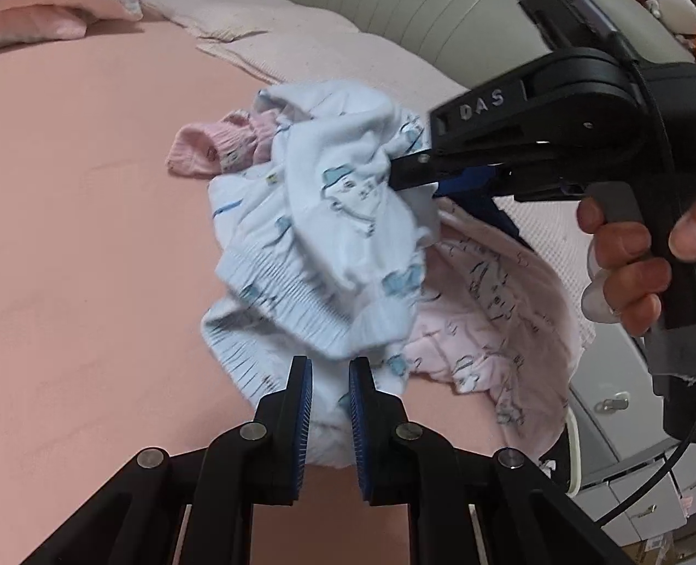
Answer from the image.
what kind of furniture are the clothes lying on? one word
Bed
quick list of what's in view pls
printed clothes, pink sheet, pillows, black grippers, a hand, white drawers
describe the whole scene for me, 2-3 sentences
A black gripper is holding up a pale blue printed garment over a pink sheet, with pale pink printed fabric beside it. A hand grips the handle of a second black tool at the right, and another set of black jaws is at the bottom of the frame. Pillows and a padded headboard are at the back, with white drawers off to the right.
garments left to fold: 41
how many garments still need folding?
41 garments
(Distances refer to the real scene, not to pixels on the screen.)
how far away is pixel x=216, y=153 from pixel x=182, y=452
8.1 inches
